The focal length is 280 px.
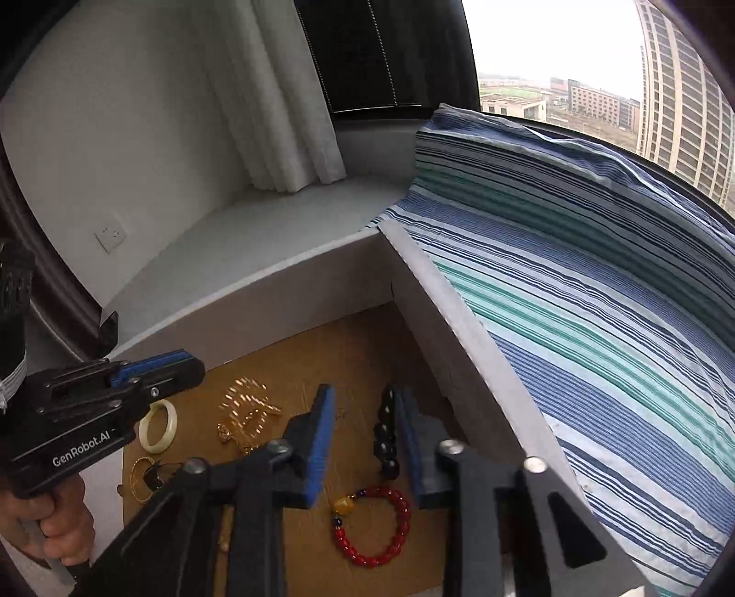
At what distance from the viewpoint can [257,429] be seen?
0.776 ft

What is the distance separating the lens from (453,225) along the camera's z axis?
1.366 ft

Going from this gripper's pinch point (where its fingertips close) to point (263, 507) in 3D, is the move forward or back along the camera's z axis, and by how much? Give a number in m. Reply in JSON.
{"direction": "back", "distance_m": 0.077}

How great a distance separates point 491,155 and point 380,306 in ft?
1.006

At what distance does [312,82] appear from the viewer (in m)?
0.481

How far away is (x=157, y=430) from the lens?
0.247m

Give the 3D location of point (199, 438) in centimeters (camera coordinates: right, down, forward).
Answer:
(-17.1, 12.5, 23.3)

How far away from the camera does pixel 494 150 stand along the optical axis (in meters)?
0.350

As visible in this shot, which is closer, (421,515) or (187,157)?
(421,515)

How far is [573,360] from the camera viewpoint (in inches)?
9.27

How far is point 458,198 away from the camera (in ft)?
1.512

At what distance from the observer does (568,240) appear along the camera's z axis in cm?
34.9

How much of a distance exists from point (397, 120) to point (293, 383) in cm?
62.6

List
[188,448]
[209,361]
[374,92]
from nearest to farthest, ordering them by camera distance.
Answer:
[188,448] < [209,361] < [374,92]

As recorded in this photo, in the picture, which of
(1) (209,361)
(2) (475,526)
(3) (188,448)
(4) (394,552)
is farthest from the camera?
(1) (209,361)

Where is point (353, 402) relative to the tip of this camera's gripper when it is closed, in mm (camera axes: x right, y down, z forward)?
(-12, 38, 108)

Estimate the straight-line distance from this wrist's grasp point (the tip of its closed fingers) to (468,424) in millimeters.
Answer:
113

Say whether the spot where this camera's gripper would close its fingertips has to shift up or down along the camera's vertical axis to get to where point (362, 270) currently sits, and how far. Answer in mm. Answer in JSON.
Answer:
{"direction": "up", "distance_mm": 83}

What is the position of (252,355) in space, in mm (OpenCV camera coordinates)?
(-127, 43, 298)

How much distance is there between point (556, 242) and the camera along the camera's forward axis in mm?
349

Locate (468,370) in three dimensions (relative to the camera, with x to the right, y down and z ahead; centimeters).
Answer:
(6.6, 3.5, 17.3)

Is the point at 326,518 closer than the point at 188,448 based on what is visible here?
Yes

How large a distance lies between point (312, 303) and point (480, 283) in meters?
0.203

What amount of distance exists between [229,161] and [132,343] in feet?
2.550

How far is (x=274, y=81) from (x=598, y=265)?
727 millimetres

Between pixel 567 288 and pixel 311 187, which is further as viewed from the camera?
pixel 311 187
